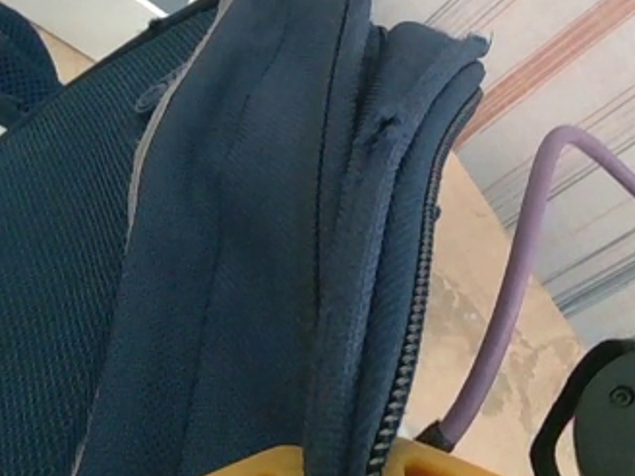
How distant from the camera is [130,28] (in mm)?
461

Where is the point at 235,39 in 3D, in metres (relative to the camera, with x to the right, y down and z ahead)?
(-0.016, -0.038, 0.143)

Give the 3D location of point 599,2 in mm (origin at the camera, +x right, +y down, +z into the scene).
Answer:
(277, -232, 725)

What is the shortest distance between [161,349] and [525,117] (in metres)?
0.722

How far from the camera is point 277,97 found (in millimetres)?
128

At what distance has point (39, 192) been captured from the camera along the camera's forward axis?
16.6 centimetres

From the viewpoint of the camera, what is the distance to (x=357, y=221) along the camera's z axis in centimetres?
8.7

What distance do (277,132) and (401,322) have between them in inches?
2.03

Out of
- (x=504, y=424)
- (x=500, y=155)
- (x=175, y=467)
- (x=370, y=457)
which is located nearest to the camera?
(x=370, y=457)

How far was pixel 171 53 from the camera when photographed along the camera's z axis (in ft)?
0.543

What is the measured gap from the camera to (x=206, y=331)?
0.128m

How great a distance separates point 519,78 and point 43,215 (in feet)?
2.291

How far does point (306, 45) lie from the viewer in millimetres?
126

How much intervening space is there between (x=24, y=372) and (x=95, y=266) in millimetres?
26

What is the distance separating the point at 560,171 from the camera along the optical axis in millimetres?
784

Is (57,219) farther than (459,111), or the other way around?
(57,219)

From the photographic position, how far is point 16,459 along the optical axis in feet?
0.502

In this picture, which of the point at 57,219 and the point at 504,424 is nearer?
the point at 57,219

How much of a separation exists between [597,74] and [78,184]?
68.4 cm

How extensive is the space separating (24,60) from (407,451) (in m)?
0.334

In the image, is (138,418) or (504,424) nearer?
(138,418)

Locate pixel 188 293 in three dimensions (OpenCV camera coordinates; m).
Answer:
(-0.022, 0.009, 0.131)

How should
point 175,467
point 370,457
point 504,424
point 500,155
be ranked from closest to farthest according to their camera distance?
point 370,457 → point 175,467 → point 504,424 → point 500,155
